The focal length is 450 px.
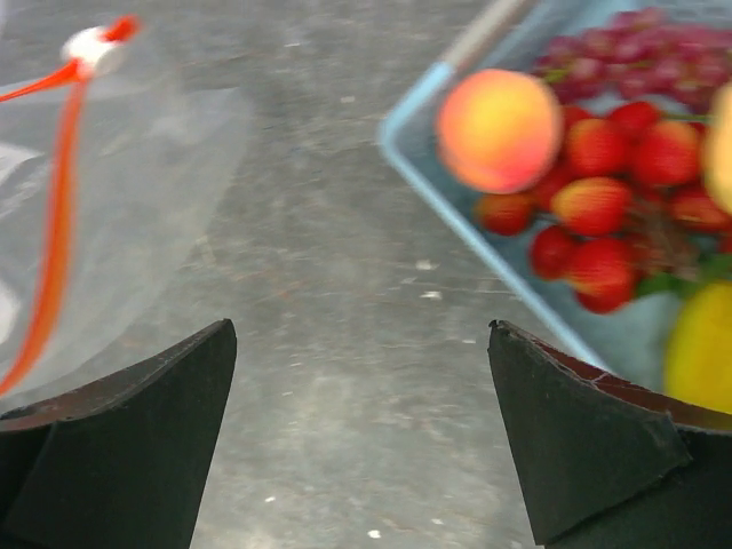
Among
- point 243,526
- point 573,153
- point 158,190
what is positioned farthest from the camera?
point 158,190

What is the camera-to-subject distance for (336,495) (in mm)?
378

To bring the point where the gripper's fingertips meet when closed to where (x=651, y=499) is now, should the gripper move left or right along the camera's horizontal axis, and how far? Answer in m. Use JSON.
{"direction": "right", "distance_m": 0.044}

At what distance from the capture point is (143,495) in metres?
0.088

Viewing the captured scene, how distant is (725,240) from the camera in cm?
25.9

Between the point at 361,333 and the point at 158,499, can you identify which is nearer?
the point at 158,499

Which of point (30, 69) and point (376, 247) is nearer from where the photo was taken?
point (376, 247)

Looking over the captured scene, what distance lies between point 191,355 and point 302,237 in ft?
0.946

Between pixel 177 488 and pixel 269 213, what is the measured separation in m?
0.323

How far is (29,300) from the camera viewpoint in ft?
1.609

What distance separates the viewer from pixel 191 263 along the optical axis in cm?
43.0

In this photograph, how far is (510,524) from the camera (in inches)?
13.18

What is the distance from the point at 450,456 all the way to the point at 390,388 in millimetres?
70

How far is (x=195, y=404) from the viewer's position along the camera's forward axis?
113 millimetres

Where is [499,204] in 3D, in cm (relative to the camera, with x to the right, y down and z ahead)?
(9.1, -4.9, 30.6)

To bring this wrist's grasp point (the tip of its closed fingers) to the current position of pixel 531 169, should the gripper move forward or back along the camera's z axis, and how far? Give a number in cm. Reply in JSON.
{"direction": "forward", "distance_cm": 12.5}

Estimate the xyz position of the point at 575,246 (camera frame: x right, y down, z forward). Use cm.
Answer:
(13.4, -1.9, 28.4)

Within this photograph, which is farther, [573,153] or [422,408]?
[422,408]

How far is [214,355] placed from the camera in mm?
129

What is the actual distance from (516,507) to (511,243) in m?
0.199

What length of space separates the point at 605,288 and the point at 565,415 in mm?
196

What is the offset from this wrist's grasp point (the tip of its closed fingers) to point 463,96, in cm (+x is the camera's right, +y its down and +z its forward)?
(6.2, -12.7, 12.4)

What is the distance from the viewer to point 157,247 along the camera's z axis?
443 mm

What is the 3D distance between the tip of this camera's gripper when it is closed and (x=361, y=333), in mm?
228

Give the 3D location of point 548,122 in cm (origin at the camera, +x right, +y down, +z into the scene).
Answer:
(11.0, -9.2, 26.8)

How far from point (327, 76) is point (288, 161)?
83mm

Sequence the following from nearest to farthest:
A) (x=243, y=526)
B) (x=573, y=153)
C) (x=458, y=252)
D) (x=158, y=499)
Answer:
(x=158, y=499) < (x=573, y=153) < (x=458, y=252) < (x=243, y=526)
